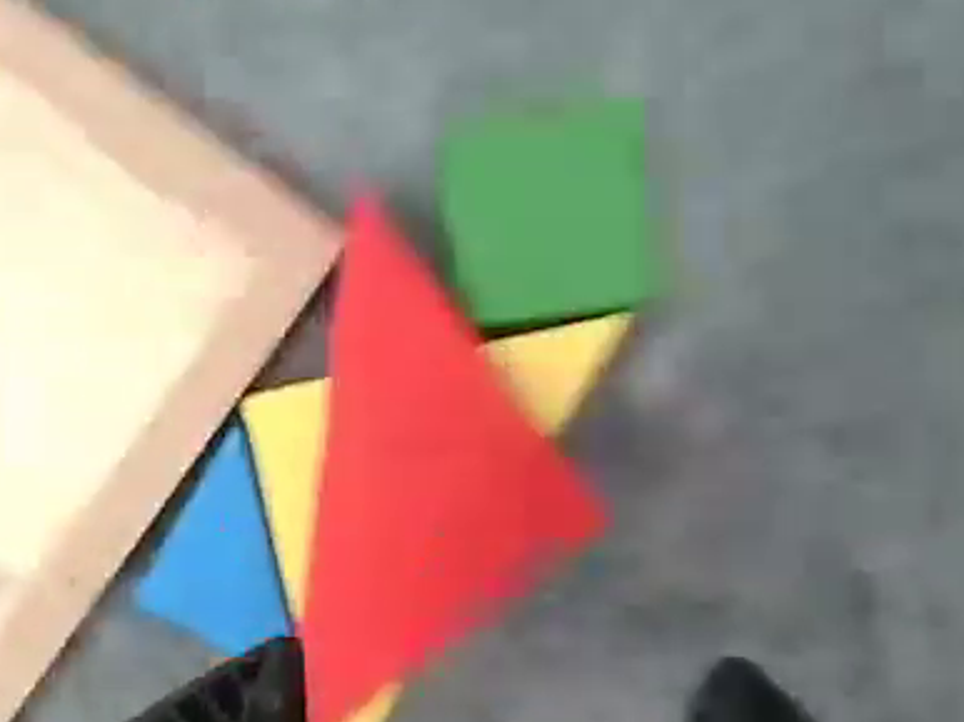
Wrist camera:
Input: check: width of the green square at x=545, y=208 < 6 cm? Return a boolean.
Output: true
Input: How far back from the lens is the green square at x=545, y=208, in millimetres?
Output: It's roughly 211 mm from the lens.
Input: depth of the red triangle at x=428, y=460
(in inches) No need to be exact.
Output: Around 8 in.
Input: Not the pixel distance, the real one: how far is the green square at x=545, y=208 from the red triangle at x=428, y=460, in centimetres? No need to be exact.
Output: Just about 5 cm.
